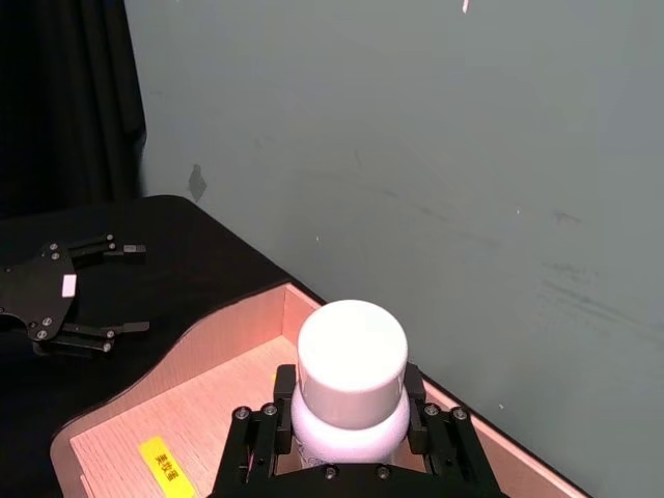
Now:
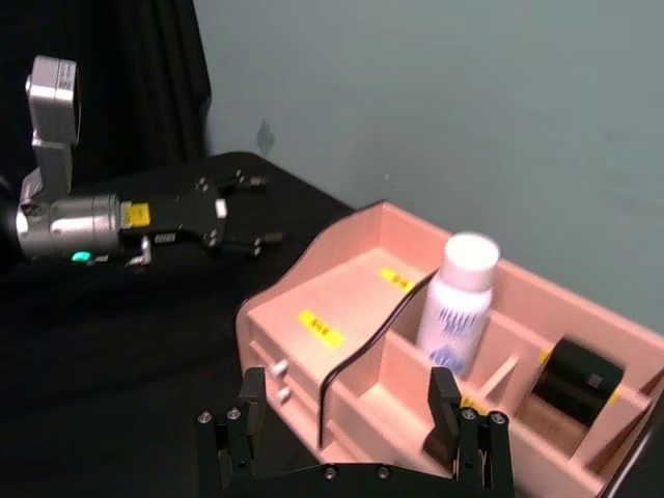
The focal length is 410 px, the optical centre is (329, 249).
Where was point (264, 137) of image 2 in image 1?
[195, 182]
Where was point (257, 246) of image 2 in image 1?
[110, 339]
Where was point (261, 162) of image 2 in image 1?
[192, 208]
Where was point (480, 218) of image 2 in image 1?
[416, 297]
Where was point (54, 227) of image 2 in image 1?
out of view
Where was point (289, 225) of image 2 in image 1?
[202, 289]
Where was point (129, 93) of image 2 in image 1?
[49, 124]
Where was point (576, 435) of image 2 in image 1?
out of view
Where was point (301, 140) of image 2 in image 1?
[231, 189]
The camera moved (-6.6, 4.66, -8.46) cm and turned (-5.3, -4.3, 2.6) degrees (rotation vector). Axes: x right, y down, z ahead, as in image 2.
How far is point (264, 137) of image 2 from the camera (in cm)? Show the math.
Same point in image 1: (195, 182)
Lens distortion: small
With the camera's turn undone = (195, 182) rotated by (5.3, 4.3, -2.6) degrees = (222, 150)
Shift in x = 222 − 264 = -42 px
Pixels from centre = 222 − 329 = -107 px
Depth = (focal length × move right − pixels from centre × move ahead) ÷ shift = (410 × (-6.6) − (-107) × (-8.46)) ÷ (-42) = (-2706 − 905.22) ÷ (-42) = -3611.22 ÷ (-42) = 86.0 cm
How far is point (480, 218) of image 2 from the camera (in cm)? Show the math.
Same point in image 1: (416, 297)
Lens distortion: small
With the camera's turn undone = (416, 297) rotated by (5.3, 4.3, -2.6) degrees = (449, 255)
Shift in y = 255 − 218 = 37 px
Pixels from centre = 255 − 249 = 6 px
Depth = (focal length × move down − pixels from centre × move ahead) ÷ shift = (410 × 4.66 − 6 × (-8.46)) ÷ 37 = (1910.6 − (-50.76)) ÷ 37 = 1961.36 ÷ 37 = 53.0 cm
